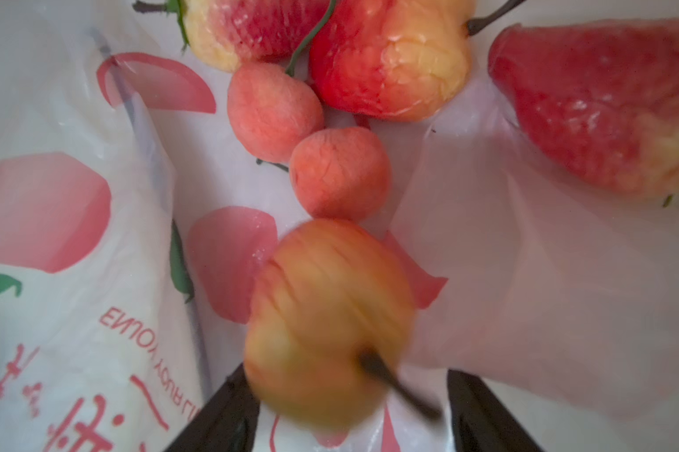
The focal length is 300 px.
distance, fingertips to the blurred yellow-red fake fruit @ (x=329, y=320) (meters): 0.025
